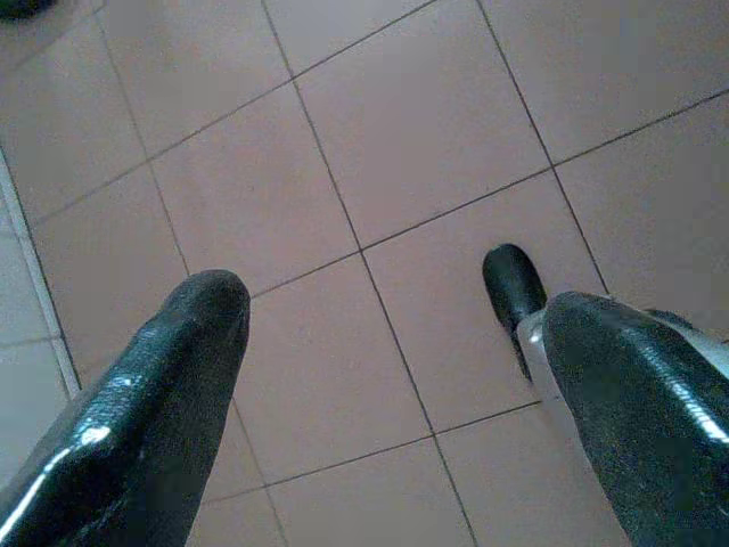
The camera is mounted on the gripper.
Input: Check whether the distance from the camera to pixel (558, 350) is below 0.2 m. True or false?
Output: true
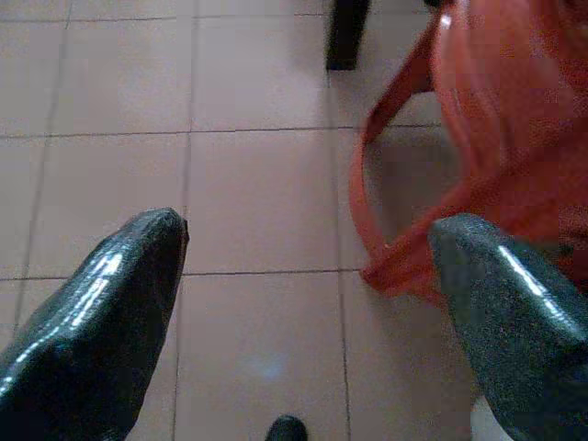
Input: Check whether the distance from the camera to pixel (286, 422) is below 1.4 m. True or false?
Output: true
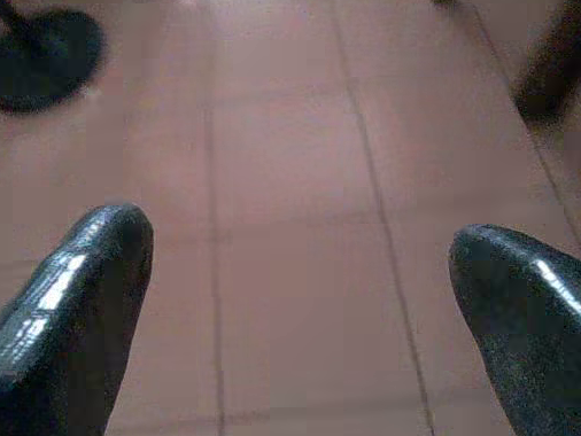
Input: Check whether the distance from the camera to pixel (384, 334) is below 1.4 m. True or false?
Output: true
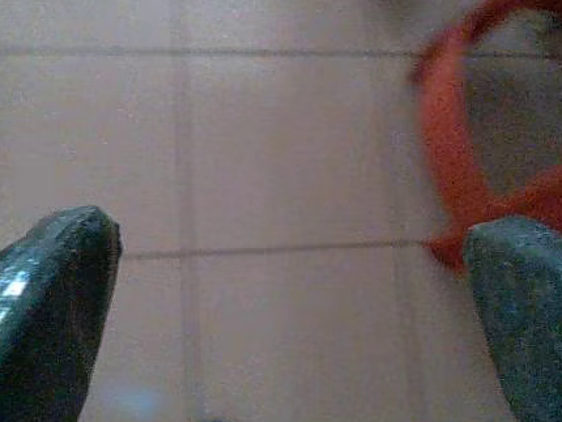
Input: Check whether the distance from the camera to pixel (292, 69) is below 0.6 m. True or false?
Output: false
